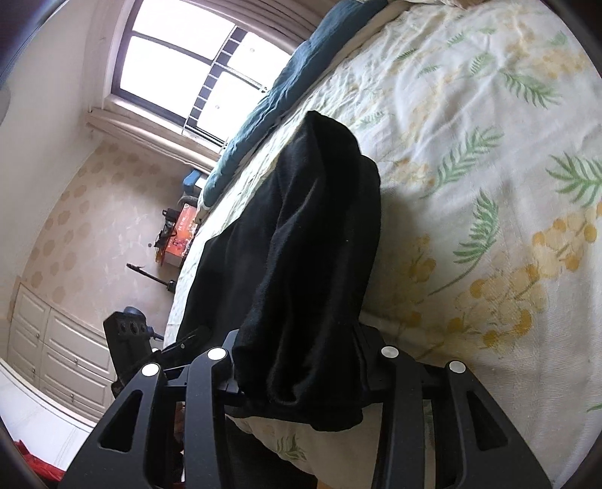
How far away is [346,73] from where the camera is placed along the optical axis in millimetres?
420

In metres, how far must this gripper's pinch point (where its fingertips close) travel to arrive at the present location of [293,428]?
0.101

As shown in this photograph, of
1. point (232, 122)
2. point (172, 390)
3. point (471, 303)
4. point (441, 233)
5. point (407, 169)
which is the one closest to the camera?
point (172, 390)

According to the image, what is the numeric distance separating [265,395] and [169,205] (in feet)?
8.846

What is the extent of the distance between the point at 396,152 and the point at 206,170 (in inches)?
89.39

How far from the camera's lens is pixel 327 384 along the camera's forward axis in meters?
0.076

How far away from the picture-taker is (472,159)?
4.14 inches

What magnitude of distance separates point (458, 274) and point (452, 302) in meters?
0.014

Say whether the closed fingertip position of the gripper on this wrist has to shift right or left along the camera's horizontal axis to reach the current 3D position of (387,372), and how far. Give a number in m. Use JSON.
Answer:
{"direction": "right", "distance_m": 0.028}

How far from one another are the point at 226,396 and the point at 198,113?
2.338m

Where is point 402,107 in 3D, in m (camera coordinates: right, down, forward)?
(0.101, -0.149, 0.189)

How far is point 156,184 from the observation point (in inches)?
85.94

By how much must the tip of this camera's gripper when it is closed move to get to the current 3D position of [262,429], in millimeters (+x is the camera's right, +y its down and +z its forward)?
(-42, 133, 40)

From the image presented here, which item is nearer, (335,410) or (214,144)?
(335,410)

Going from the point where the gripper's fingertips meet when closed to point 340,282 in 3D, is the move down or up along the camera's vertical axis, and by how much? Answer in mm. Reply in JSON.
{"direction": "up", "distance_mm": 23}

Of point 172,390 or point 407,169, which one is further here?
point 407,169

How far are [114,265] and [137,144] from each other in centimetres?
131.0

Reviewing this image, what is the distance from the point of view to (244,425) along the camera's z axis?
0.663 feet

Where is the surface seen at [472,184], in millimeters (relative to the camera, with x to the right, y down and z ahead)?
(95, -37, 102)

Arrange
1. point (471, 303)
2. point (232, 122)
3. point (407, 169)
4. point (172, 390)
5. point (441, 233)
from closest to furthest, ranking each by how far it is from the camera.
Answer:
1. point (172, 390)
2. point (471, 303)
3. point (441, 233)
4. point (407, 169)
5. point (232, 122)

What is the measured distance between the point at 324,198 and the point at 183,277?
1140mm

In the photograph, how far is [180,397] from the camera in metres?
0.061

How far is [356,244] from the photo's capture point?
11.0cm

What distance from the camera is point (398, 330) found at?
111 millimetres

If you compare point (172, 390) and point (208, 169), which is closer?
point (172, 390)

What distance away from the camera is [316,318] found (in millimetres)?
92

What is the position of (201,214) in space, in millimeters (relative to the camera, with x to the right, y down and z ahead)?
(-644, -229, 1327)
